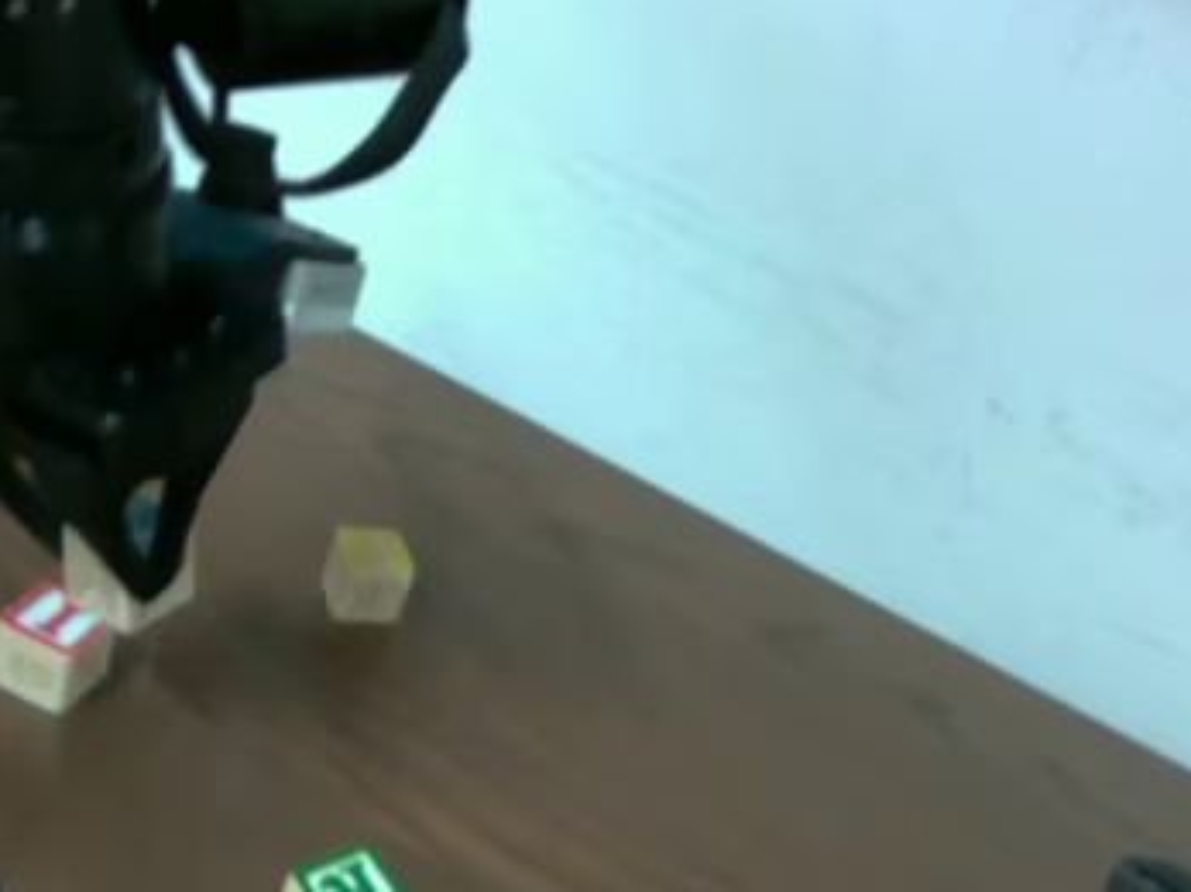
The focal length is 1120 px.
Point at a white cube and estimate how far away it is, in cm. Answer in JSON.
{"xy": [53, 636], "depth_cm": 38.6}
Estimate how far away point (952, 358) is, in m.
0.635
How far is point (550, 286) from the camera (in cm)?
69.0
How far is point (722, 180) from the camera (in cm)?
63.5
